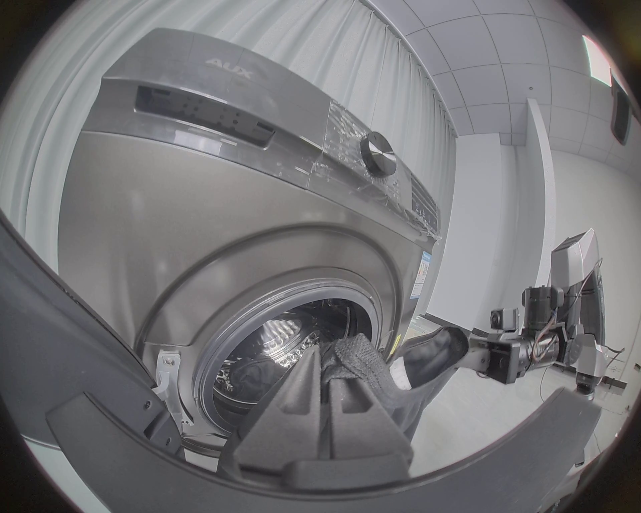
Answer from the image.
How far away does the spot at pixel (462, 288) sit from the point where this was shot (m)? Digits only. 1.9
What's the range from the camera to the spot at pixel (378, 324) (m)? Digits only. 0.3
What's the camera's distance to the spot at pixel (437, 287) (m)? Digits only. 2.2
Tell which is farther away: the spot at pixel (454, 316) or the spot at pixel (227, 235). spot at pixel (454, 316)
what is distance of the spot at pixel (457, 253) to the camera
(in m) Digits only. 2.0
